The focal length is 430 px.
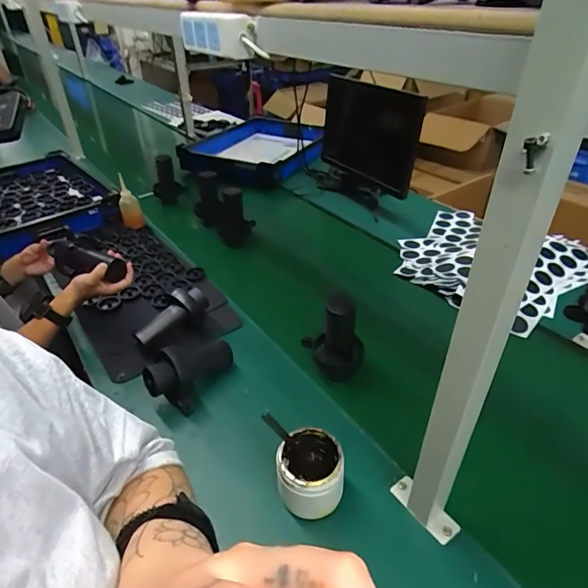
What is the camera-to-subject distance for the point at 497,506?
2.405 feet

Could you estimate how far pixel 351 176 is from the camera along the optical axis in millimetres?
1417

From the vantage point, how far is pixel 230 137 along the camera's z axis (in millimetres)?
2037

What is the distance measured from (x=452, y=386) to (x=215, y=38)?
53.2 cm

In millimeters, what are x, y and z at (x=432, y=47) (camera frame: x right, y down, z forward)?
(121, -216, 372)

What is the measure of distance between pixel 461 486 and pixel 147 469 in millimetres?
628

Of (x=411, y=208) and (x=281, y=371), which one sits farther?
(x=411, y=208)

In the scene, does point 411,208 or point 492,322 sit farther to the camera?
point 411,208

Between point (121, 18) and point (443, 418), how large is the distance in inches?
41.14

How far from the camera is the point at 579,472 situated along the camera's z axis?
72.0 cm

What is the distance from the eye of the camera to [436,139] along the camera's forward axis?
6.555 ft

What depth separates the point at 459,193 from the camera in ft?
5.44

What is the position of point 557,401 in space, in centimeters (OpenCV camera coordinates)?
(49.1, 20.1, 79.4)

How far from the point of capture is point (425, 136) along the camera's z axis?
6.607 feet

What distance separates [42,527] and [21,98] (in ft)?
2.49

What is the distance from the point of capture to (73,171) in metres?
1.44

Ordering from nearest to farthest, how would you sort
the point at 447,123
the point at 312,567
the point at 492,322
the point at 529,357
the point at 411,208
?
1. the point at 312,567
2. the point at 492,322
3. the point at 529,357
4. the point at 411,208
5. the point at 447,123

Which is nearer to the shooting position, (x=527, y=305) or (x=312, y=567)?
(x=312, y=567)

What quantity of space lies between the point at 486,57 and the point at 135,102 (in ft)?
8.21

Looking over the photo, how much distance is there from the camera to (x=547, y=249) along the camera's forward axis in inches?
42.36

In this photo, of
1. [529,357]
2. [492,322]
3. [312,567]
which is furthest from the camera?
[529,357]

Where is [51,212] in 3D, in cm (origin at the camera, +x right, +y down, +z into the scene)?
(-71.5, -24.1, 125.4)

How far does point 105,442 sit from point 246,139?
1842 millimetres
